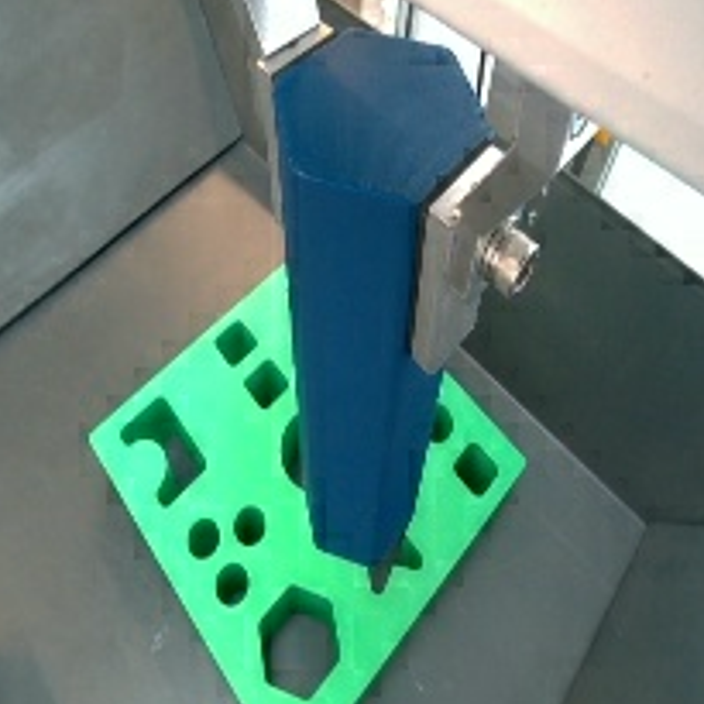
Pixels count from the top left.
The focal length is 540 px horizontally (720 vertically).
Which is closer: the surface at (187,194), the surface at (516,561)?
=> the surface at (516,561)
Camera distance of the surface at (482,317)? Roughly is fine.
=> about 19 in
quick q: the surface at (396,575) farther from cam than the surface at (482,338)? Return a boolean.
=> false
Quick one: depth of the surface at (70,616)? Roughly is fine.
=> about 15 in
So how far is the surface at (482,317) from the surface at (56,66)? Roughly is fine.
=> about 17 in
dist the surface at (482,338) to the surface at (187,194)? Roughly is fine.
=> about 13 in
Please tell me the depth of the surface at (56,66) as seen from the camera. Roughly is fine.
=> about 20 in
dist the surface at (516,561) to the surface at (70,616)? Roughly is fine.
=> about 13 in
